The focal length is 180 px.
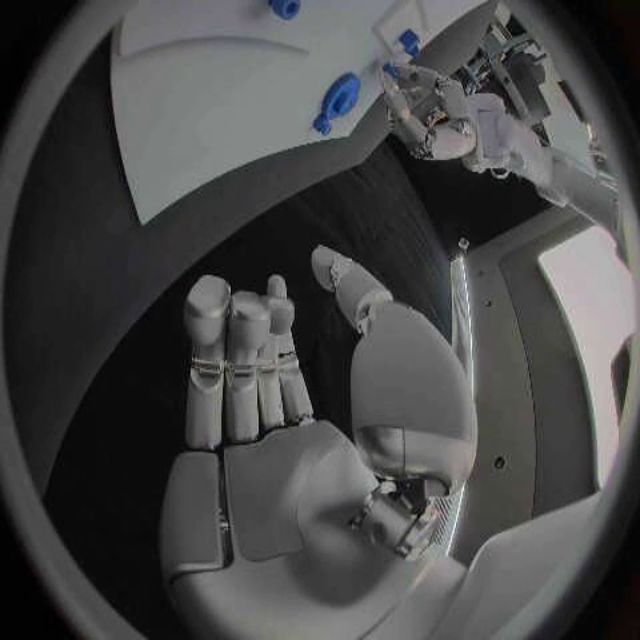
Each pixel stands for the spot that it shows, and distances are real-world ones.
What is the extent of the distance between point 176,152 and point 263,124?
91 millimetres

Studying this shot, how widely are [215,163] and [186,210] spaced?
0.06 m

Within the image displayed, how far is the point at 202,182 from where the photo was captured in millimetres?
131

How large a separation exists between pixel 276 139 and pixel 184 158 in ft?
0.38

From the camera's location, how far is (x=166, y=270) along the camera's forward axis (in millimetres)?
181

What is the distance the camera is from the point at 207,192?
16.2 centimetres

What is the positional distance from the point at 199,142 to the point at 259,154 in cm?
9.2

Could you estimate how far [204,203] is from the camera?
0.559ft

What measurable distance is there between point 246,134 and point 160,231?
4.56 inches

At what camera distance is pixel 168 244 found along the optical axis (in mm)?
158

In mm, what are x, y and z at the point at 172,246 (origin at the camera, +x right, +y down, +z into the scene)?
(-169, -69, 166)

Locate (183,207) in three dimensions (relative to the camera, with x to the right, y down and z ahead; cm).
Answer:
(-13.8, -9.4, 14.4)

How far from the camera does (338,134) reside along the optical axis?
27.0cm

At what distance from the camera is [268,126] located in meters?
0.14

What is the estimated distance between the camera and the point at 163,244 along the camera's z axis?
0.15 m

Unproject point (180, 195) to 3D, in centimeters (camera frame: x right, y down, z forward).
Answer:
(-12.0, -8.8, 11.8)

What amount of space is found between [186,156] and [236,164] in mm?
71

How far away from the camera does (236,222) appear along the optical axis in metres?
0.27
